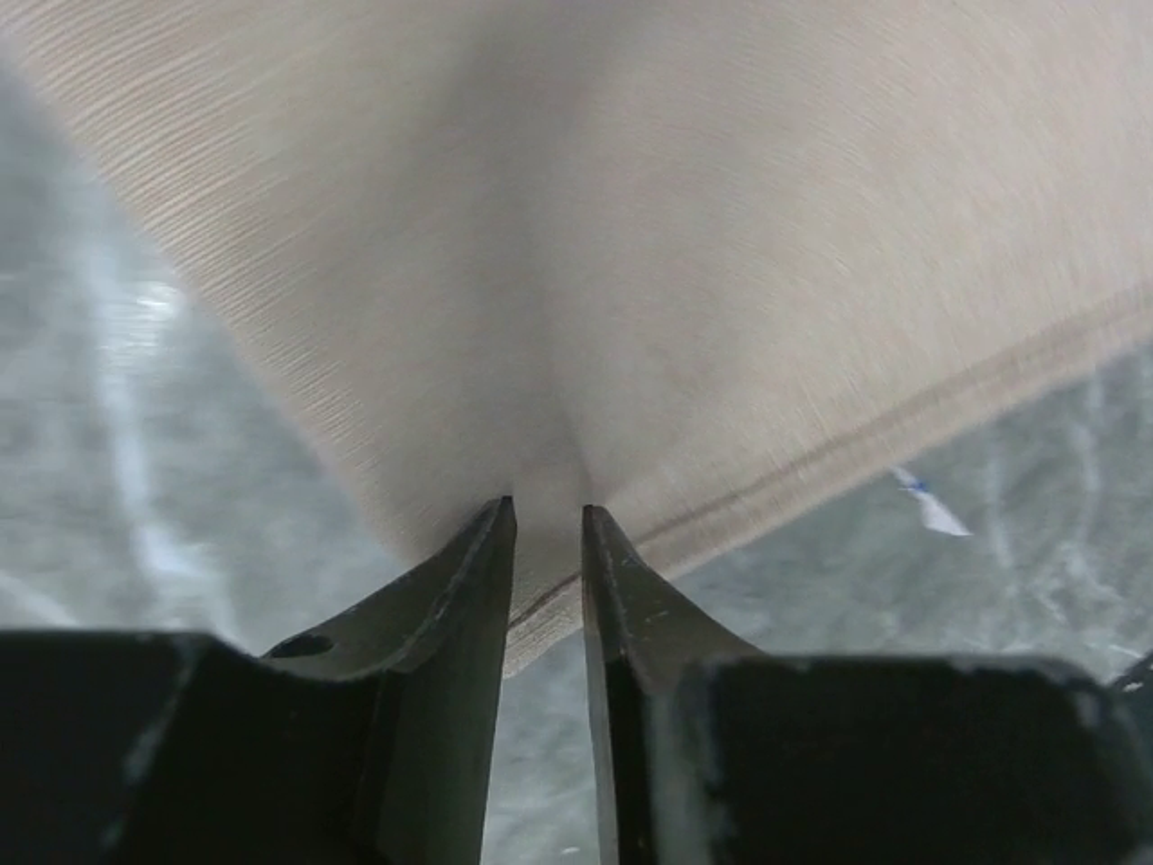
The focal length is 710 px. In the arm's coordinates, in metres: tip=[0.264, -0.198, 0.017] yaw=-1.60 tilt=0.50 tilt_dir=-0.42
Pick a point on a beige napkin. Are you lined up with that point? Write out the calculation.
Beige napkin: at (674, 262)
Where the gripper would land: (541, 505)
Error right in the image ~ 0.026 m
Error up in the image ~ 0.053 m
Image right, in the arm's axes = (cos(yaw), sin(yaw)) = (cos(-1.60), sin(-1.60)) = (-0.029, -1.000)
Image up, in the arm's axes = (-sin(yaw), cos(yaw)) = (1.000, -0.029)
Move = error right * image right + error up * image up = 0.026 * (-0.029, -1.000) + 0.053 * (1.000, -0.029) = (0.052, -0.028) m
Target = tip + move = (0.264, -0.198) + (0.052, -0.028) = (0.316, -0.226) m
Length of the move = sqrt(0.052**2 + (-0.028)**2) = 0.059 m
Lined up (within 0.02 m)? 0.059 >= 0.02, so no
